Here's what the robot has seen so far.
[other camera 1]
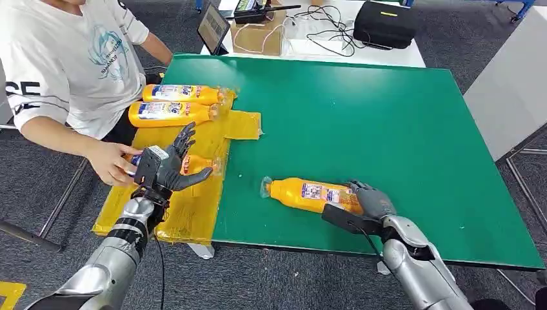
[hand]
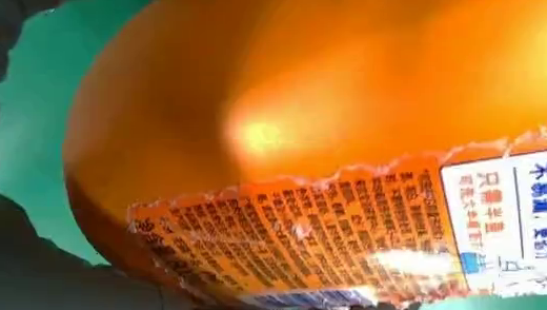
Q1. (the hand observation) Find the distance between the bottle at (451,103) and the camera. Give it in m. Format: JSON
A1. {"estimate_m": 0.073}

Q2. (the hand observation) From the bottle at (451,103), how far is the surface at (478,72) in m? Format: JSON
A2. {"estimate_m": 0.006}

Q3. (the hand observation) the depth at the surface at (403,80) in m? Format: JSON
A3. {"estimate_m": 0.075}

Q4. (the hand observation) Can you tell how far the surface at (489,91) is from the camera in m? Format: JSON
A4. {"estimate_m": 0.071}

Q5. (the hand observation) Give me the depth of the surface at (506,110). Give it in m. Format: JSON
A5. {"estimate_m": 0.071}

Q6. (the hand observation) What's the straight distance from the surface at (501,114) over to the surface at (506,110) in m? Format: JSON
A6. {"estimate_m": 0.001}

